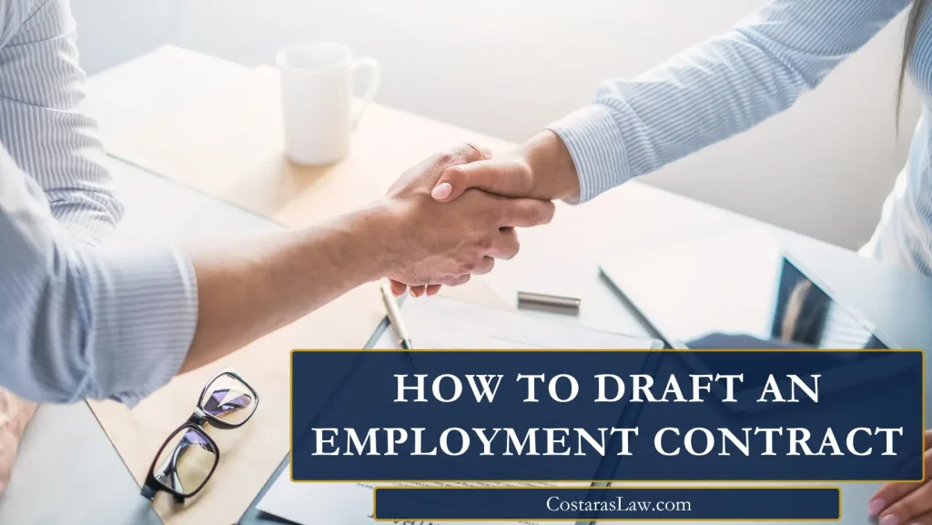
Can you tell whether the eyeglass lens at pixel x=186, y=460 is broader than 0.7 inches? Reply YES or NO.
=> YES
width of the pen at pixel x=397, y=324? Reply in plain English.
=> About 0.4 inches, judging by the image.
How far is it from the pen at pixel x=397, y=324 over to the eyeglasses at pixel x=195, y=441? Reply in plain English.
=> Estimated: 7.2 inches.
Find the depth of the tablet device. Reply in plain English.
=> Estimated at 33.3 inches.
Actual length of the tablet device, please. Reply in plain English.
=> Around 10.1 inches, longest side.
